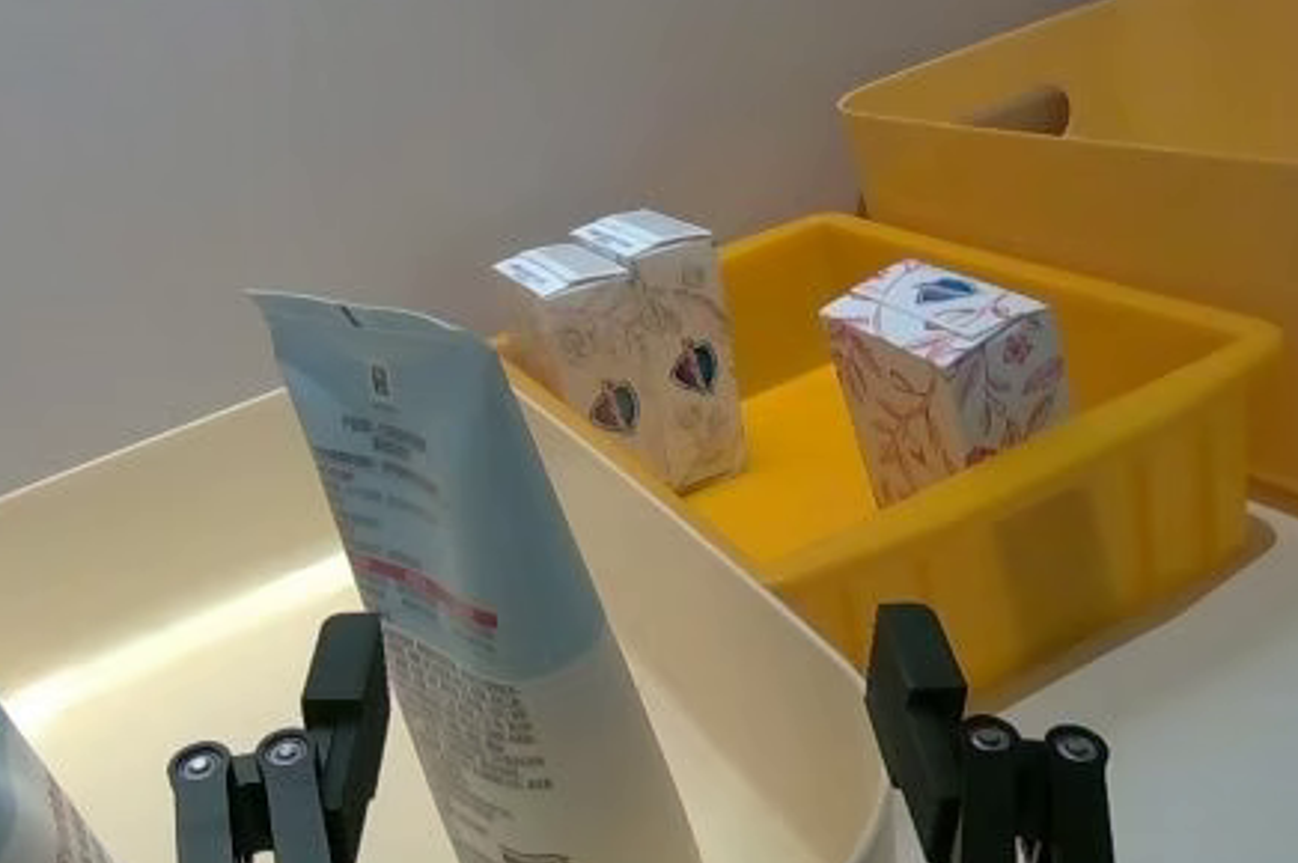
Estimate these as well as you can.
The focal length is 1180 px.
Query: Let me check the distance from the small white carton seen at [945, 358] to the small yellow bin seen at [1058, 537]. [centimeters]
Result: 6.1
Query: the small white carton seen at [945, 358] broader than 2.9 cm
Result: yes
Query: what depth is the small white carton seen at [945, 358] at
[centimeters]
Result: 29.2
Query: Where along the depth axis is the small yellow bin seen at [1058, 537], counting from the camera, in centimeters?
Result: 31.0
